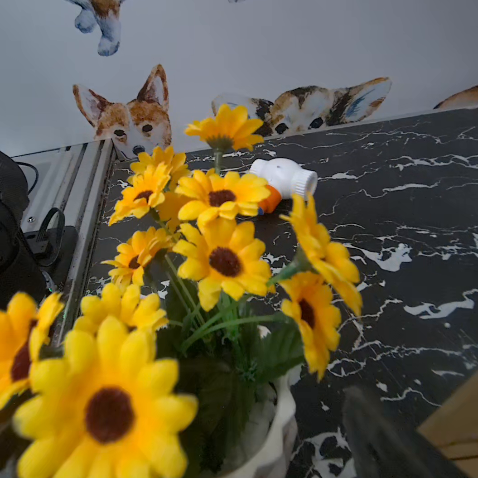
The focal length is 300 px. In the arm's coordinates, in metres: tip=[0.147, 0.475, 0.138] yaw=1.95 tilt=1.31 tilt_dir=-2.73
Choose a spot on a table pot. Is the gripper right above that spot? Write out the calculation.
Table pot: at (254, 441)
Going straight down, the gripper lands at: (211, 453)
Offset right in the picture ≈ 0.019 m
Offset up in the picture ≈ 0.003 m
Picture right, in the arm's axes = (cos(yaw), sin(yaw)) = (cos(1.95), sin(1.95)) = (-0.370, 0.929)
Picture up, in the arm's axes = (-sin(yaw), cos(yaw)) = (-0.929, -0.370)
Move = offset right * picture right + offset up * picture up = 0.019 * (-0.370, 0.929) + 0.003 * (-0.929, -0.370) = (-0.010, 0.017) m
Goal = tip + move = (0.147, 0.475) + (-0.010, 0.017) = (0.137, 0.492) m
Distance to move = sqrt((-0.010)^2 + 0.017^2) = 0.01972 m
Lined up (within 0.02 m)? 0.01972 < 0.02, so yes
